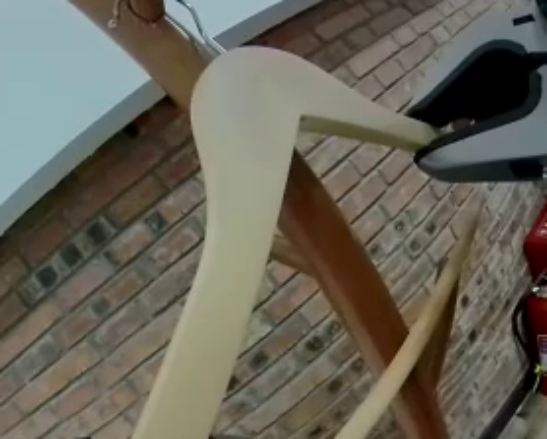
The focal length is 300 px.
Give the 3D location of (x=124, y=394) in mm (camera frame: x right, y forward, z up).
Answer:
(-267, 458, -339)

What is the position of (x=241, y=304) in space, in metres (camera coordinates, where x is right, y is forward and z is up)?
(-0.009, 0.090, -0.025)

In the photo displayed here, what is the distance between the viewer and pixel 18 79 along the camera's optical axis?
0.363 metres

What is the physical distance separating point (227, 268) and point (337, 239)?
0.092 meters

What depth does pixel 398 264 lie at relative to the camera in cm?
73.5

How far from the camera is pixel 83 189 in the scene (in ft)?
1.624

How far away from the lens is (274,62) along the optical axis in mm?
145

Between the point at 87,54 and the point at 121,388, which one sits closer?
the point at 87,54

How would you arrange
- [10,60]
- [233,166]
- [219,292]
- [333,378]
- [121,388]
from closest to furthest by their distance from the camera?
[219,292] < [233,166] < [10,60] < [121,388] < [333,378]

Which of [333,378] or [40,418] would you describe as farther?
[333,378]

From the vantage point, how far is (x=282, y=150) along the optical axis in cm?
12.3

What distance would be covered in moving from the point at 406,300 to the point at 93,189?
2.408 feet

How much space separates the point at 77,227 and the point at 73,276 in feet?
0.320

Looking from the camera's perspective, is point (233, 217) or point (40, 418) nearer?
point (233, 217)

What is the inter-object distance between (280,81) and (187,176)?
0.466 m

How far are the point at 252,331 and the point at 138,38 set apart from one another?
0.537 m

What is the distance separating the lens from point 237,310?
8.8 centimetres

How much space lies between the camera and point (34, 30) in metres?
0.386

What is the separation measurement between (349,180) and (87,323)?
0.627m

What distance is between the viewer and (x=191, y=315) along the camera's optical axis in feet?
0.265

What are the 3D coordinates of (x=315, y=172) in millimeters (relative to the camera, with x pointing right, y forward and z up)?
(89, 682, 99)

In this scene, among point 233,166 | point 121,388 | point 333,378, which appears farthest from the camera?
point 333,378

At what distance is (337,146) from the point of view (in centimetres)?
71.4
